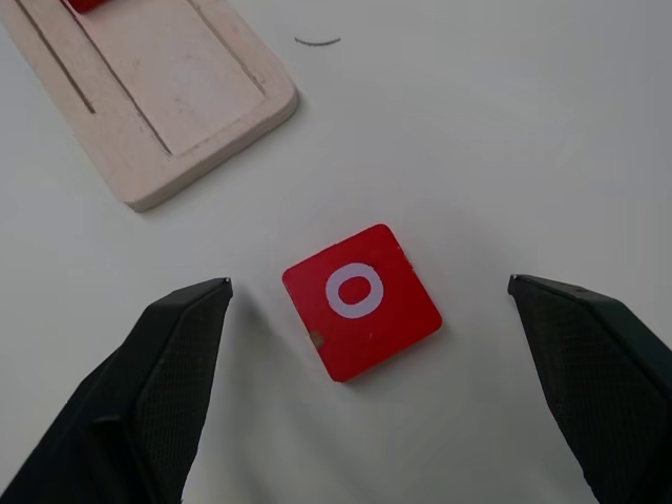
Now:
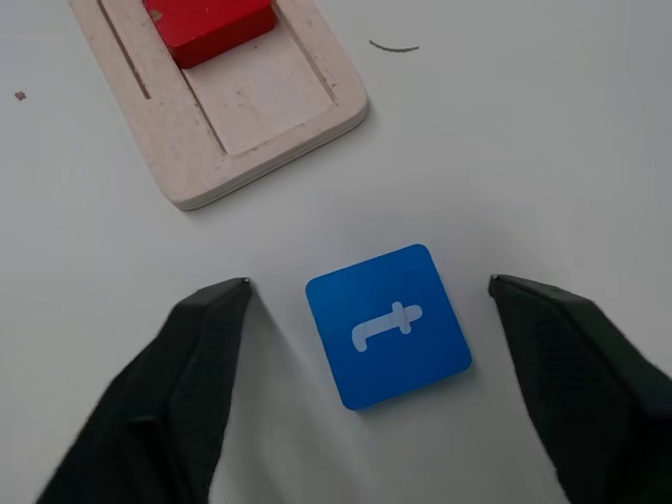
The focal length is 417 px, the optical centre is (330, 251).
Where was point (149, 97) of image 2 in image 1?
[94, 111]
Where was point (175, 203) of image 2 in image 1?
[129, 204]
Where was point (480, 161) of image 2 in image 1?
[406, 133]
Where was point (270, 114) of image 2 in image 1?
[208, 115]
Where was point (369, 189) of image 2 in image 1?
[307, 171]
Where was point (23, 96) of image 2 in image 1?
out of view
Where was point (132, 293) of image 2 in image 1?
[96, 294]
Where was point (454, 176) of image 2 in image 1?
[384, 150]
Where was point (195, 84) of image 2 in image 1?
[136, 96]
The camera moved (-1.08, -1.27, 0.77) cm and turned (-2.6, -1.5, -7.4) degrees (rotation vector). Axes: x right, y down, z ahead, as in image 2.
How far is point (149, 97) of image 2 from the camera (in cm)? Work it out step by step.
Match in image 1: (94, 111)
Lens distortion: small
With the camera's turn undone = (94, 111) rotated by (2.6, 1.5, 7.4) degrees = (125, 63)
Shift in y = 63 - 97 = -34 px
Pixels from centre = 63 - 251 = -188 px
Depth = (focal length × move down - pixels from centre × move ahead) / shift = (417 × (-1.27) - (-188) × 0.77) / (-34) = (-529.59 - (-144.76)) / (-34) = -384.83 / (-34) = 11.3 cm
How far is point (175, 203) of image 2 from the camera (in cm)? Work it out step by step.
Match in image 1: (129, 204)
Lens distortion: small
With the camera's turn undone = (129, 204) rotated by (2.6, 1.5, 7.4) degrees = (150, 161)
Shift in y = 161 - 203 = -42 px
Pixels from centre = 161 - 251 = -90 px
Depth = (focal length × move down - pixels from centre × move ahead) / shift = (417 × (-1.27) - (-90) × 0.77) / (-42) = (-529.59 - (-69.3)) / (-42) = -460.29 / (-42) = 11.0 cm
